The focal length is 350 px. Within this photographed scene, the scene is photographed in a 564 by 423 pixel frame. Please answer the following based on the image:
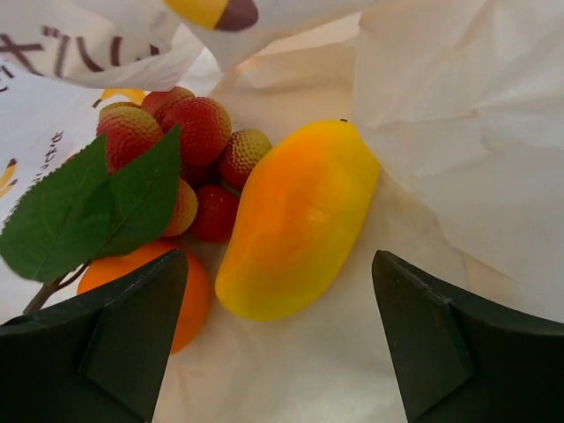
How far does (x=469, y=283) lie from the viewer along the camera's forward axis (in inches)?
6.50

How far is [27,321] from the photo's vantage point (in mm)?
75

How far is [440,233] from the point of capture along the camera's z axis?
0.579 feet

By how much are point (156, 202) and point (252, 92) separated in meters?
0.123

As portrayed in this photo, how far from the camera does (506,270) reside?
0.522 feet

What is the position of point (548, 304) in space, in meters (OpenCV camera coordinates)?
(0.117, 0.041, 0.149)

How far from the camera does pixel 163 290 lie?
12.3 centimetres

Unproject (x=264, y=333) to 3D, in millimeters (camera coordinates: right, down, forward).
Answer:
(-9, 75, 212)

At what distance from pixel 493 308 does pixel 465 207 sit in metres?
0.103

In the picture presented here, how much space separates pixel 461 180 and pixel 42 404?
0.185 metres

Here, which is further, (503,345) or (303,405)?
(303,405)

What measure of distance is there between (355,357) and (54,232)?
166mm

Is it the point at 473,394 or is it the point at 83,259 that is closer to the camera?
the point at 473,394

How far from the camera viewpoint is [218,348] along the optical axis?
0.740ft

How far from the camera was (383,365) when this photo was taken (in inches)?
6.91

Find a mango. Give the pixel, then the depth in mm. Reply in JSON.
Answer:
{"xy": [299, 216], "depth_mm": 164}

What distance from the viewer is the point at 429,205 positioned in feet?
0.595
